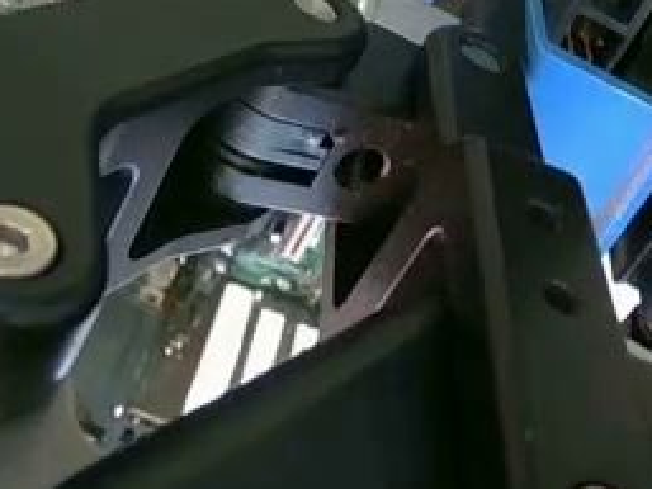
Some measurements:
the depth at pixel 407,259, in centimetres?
around 10 centimetres
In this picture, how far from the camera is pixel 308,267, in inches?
around 22 inches
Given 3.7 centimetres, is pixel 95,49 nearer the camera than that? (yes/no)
no
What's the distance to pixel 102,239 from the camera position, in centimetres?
around 8 centimetres
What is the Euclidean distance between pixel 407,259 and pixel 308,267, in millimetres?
around 457 millimetres
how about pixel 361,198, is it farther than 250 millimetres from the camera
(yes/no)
no
